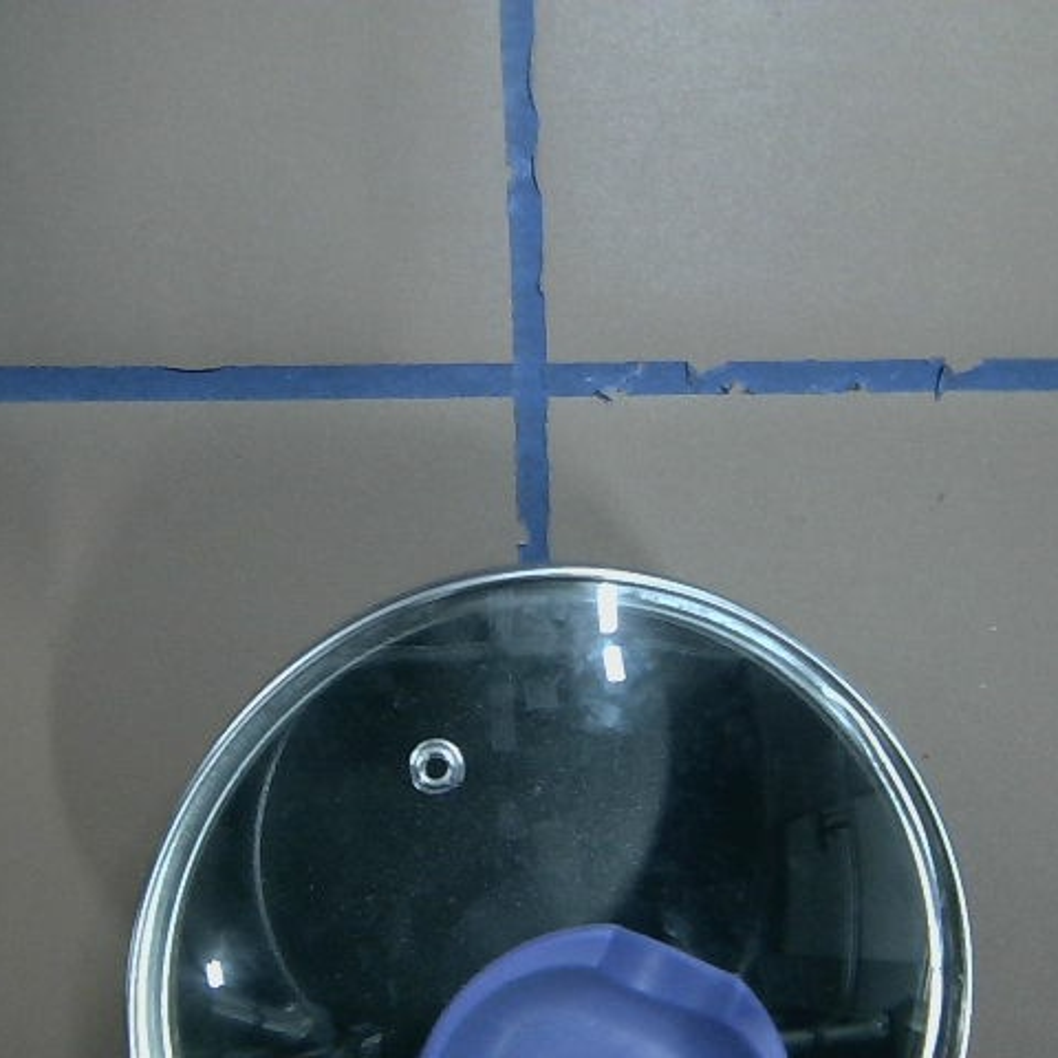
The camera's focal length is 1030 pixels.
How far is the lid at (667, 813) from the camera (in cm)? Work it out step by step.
Real span ≈ 17.3 cm
Endpoints: (179, 813), (933, 813)
Span in the image = 933 - 179 = 754 px
Depth = focal length × real span / span in the image = 1030 × 17.3 / 754 = 23.6 cm
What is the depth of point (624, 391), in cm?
30.1
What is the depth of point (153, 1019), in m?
0.23
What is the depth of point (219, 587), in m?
0.29
